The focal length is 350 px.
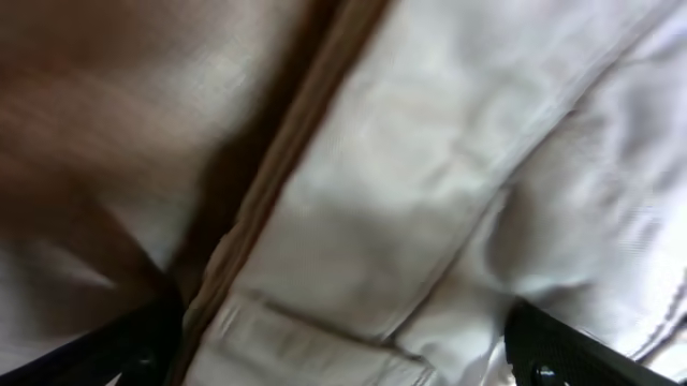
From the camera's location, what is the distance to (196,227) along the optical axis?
9.0cm

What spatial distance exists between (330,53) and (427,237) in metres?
0.053

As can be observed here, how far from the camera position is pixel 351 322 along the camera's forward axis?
9.4cm

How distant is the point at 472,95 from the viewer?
8.5 centimetres

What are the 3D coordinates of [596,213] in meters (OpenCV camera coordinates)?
(0.070, 0.006, 0.096)

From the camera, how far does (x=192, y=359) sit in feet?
0.293

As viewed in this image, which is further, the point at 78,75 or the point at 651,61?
the point at 651,61

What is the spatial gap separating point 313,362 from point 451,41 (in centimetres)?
8.8

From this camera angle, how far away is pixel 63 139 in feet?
0.232

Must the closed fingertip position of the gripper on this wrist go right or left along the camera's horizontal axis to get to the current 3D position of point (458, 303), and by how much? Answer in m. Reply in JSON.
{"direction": "right", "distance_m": 0.033}

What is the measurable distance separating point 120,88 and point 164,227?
0.034 m

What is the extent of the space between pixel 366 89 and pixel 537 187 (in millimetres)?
53

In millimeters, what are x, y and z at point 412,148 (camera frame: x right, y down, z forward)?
(17, -11, 86)

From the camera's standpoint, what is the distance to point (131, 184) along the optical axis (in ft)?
0.261

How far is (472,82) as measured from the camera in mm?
84

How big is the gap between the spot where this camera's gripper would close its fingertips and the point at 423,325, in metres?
0.023

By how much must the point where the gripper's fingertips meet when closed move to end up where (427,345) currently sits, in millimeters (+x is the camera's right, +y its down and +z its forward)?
(24, 9, 3)

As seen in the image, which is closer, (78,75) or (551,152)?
(78,75)

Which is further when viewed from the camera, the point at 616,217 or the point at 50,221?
the point at 616,217

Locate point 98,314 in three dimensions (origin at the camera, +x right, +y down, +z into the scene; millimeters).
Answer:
(-62, 31, 88)

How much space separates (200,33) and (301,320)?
0.238ft

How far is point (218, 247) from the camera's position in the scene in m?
0.090

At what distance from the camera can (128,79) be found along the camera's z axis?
0.234 feet
